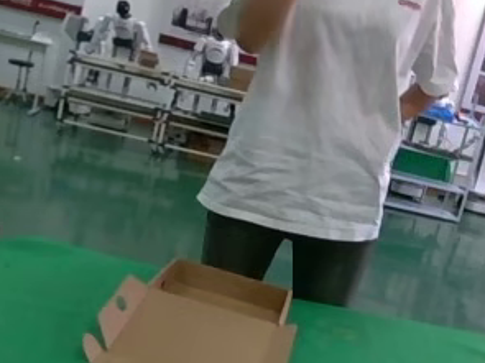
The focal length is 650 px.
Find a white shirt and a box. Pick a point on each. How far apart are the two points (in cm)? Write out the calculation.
White shirt: at (303, 165), depth ≈ 130.8 cm
Box: at (204, 332), depth ≈ 105.4 cm
Difference in the image plane ≈ 33.0 cm
Depth difference = 130.8 − 105.4 = 25.4 cm
Straight-line distance = √(difference in the image plane² + depth difference²) = √(33.0² + 25.4²) = 41.6 cm
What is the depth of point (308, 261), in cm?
141.6
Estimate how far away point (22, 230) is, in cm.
380.3
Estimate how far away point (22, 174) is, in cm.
497.2
